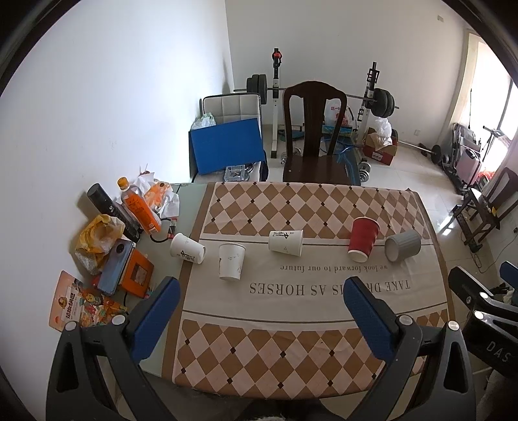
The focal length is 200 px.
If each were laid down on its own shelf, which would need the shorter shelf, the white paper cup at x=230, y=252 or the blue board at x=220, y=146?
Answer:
the white paper cup
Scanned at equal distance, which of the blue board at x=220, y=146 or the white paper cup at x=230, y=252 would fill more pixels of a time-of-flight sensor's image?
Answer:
the blue board
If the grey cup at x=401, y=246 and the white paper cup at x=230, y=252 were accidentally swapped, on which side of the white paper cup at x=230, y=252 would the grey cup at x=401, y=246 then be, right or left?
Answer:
left
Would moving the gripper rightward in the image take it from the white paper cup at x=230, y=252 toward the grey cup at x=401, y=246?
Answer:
yes
